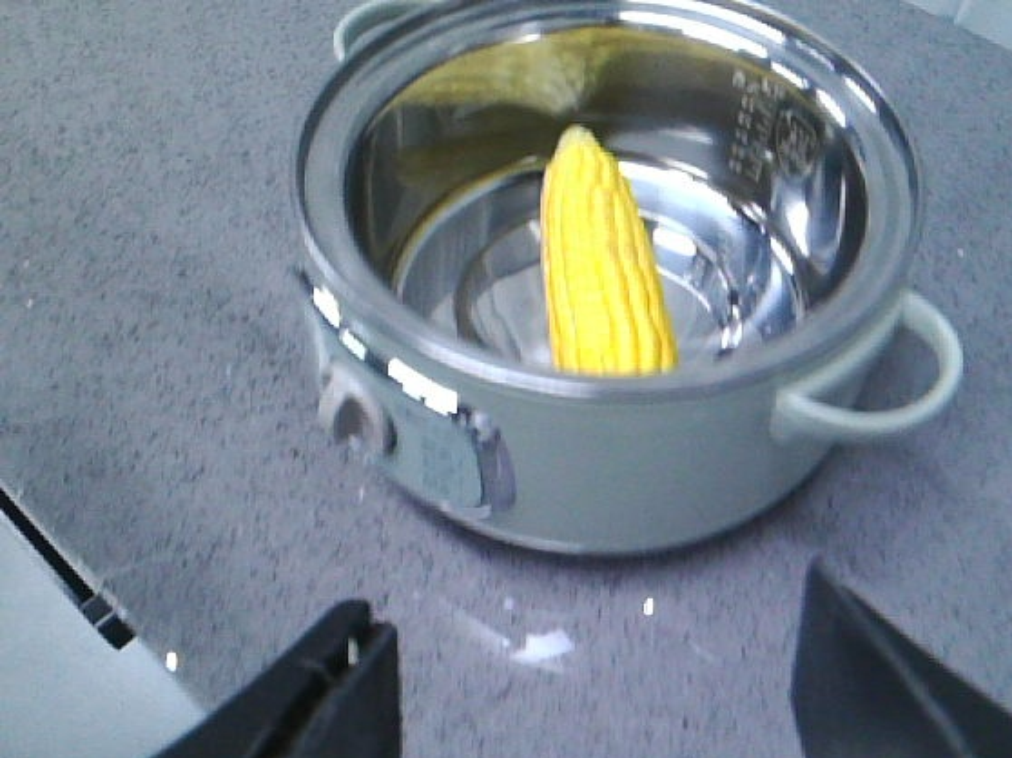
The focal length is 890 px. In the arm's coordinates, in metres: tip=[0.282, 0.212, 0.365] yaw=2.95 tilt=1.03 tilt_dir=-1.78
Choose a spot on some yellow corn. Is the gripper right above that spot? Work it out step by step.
Yellow corn: pixel (599, 254)
Going straight down, the gripper lands: below the picture
Offset right in the picture: about 0.010 m
Offset up in the picture: about 0.235 m
Picture right, in the arm's axes = (cos(yaw), sin(yaw)) = (cos(2.95), sin(2.95)) = (-0.982, 0.190)
Picture up, in the arm's axes = (-sin(yaw), cos(yaw)) = (-0.190, -0.982)
Move = offset right * picture right + offset up * picture up = 0.010 * (-0.982, 0.190) + 0.235 * (-0.190, -0.982) = (-0.054, -0.229) m
Target = tip + move = (0.282, 0.212) + (-0.054, -0.229) = (0.228, -0.017) m
Distance to move = sqrt((-0.054)^2 + (-0.229)^2) = 0.235 m
Lined up (within 0.02 m)? 0.235 >= 0.02, so no
